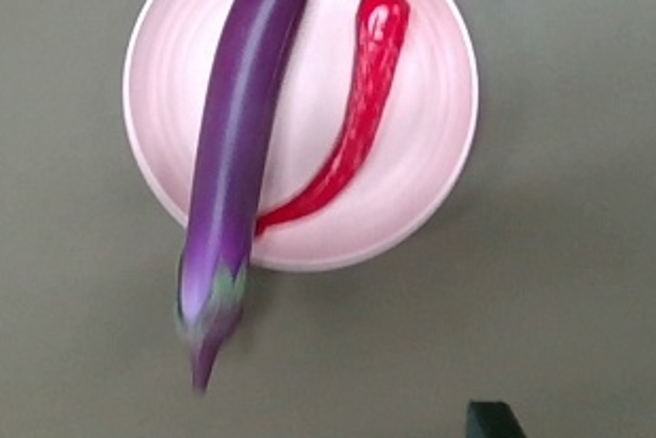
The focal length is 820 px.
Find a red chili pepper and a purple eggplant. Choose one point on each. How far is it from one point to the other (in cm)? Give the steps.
Red chili pepper: pixel (384, 11), depth ≈ 44.6 cm
Purple eggplant: pixel (261, 22), depth ≈ 43.9 cm
Gap in the image plane ≈ 6.7 cm
Depth gap = 44.6 - 43.9 = 0.7 cm
Total distance = √(gap in the image plane² + depth gap²) = √(6.7² + 0.7²) = 6.7 cm
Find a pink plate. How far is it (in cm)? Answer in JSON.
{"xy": [411, 170], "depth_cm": 46.7}
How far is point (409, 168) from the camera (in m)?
0.468
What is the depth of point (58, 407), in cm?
51.6
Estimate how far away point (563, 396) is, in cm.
47.5
